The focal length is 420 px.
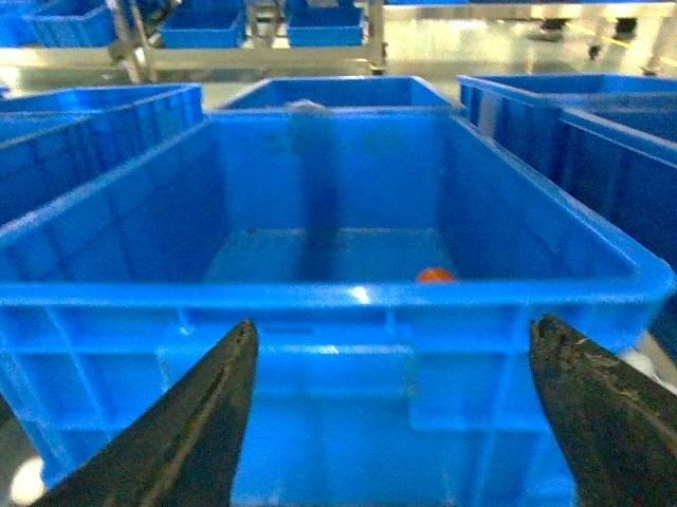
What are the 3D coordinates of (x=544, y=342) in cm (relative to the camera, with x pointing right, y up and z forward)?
(4.5, -1.8, 9.5)

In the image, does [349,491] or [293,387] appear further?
[349,491]

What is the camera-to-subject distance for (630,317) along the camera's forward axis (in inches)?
6.78

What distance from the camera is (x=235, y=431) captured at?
0.269 feet

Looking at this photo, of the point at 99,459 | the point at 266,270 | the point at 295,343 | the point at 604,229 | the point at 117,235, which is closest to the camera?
the point at 99,459

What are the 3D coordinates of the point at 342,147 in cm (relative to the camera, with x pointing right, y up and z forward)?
(-0.3, 15.3, 55.2)

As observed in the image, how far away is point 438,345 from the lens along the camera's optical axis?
17.0 centimetres

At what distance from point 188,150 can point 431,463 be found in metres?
0.38

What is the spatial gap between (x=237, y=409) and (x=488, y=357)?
0.13 metres

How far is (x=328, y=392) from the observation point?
0.17m

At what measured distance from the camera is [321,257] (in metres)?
0.54

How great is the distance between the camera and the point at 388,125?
53.8cm

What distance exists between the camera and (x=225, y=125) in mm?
536

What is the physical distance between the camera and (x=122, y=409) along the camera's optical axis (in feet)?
0.66

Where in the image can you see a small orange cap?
[434,277]

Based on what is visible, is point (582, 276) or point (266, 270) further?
point (266, 270)

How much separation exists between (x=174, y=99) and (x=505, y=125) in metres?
0.62

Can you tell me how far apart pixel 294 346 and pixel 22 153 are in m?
0.45
